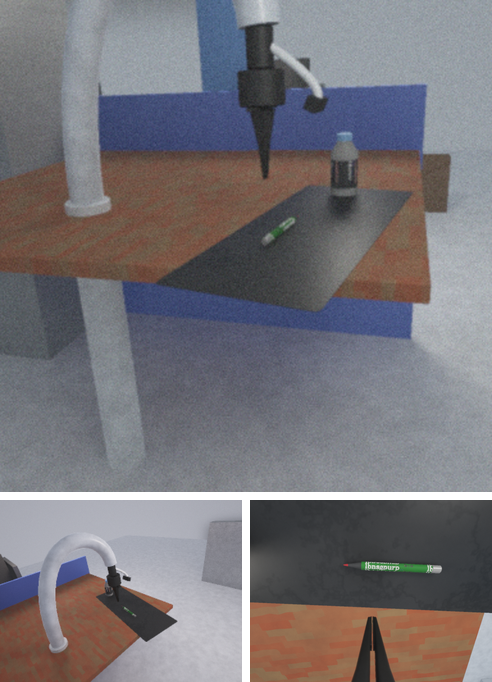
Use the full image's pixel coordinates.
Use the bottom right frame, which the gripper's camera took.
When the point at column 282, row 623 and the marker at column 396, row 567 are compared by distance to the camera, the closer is the marker at column 396, row 567.
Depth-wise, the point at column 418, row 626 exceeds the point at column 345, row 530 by 74 mm.
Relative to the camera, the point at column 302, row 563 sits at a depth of 186 mm.
